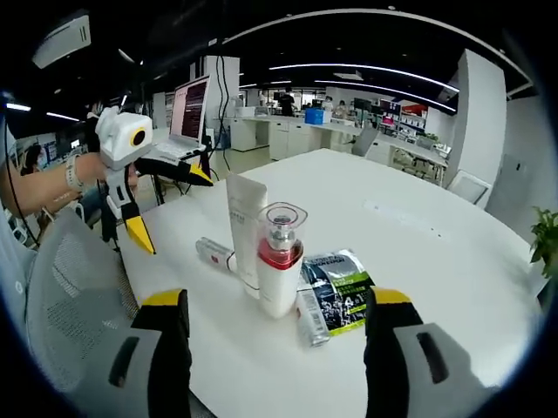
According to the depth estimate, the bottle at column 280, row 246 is 16 centimeters from the camera.
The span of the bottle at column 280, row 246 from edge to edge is 4 centimeters.
